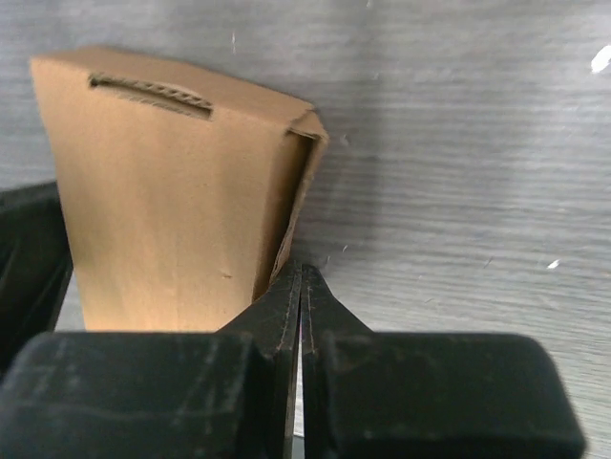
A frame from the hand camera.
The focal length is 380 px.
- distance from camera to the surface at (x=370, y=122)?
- The camera is 117 mm from the surface at (x=370, y=122).
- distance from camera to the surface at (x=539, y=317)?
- The camera is 132 mm from the surface at (x=539, y=317).
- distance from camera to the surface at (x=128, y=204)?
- The camera is 119 mm from the surface at (x=128, y=204).
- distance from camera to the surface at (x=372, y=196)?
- The camera is 128 mm from the surface at (x=372, y=196).
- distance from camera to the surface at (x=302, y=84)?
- The camera is 117 mm from the surface at (x=302, y=84).
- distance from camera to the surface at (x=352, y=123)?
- The camera is 118 mm from the surface at (x=352, y=123).
